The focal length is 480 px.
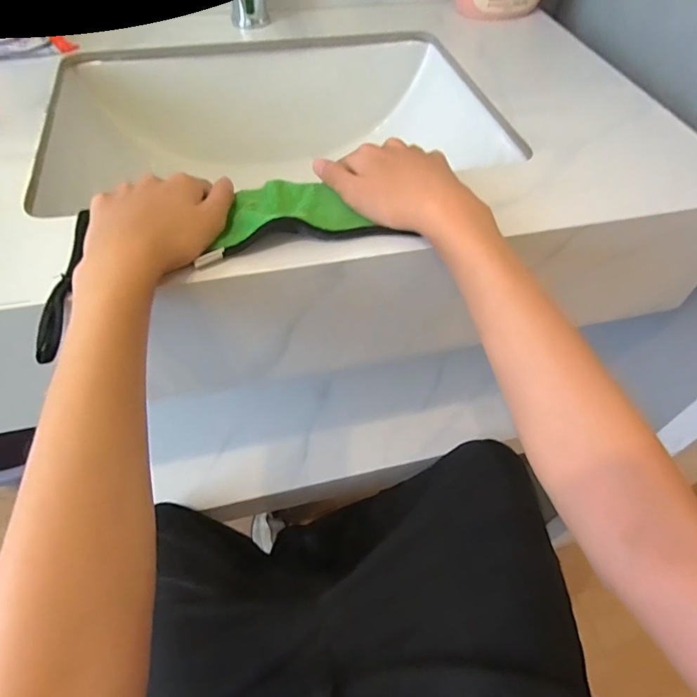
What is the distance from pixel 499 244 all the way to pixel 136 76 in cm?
51.3

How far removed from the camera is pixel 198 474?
0.694 m

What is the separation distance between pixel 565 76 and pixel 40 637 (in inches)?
26.08

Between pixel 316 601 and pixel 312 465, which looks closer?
pixel 316 601

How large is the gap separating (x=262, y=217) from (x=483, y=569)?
1.487 ft

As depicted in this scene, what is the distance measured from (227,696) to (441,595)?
236 mm

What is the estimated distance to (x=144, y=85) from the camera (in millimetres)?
587

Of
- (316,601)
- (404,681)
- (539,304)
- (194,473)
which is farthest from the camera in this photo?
(194,473)

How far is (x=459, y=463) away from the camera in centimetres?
64.4

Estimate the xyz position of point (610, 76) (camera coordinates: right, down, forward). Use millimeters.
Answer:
(297, -309, 543)

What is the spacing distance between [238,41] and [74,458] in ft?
1.918

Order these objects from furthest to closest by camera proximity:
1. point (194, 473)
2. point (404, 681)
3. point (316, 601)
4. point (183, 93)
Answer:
1. point (194, 473)
2. point (183, 93)
3. point (316, 601)
4. point (404, 681)

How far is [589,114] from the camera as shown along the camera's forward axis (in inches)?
18.60

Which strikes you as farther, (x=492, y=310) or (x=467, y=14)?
(x=467, y=14)

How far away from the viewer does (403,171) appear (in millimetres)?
345

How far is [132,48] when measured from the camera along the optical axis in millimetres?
577

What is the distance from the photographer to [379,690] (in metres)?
0.448

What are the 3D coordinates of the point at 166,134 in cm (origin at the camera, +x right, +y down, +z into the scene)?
(-23.4, -27.5, 61.4)

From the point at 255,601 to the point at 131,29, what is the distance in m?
0.677

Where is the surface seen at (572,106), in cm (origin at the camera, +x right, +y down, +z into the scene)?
(22.8, -24.6, 48.6)

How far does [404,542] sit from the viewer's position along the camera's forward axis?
1.866 feet

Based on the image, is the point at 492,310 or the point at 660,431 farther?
the point at 660,431

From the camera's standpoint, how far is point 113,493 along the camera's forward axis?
0.241 meters
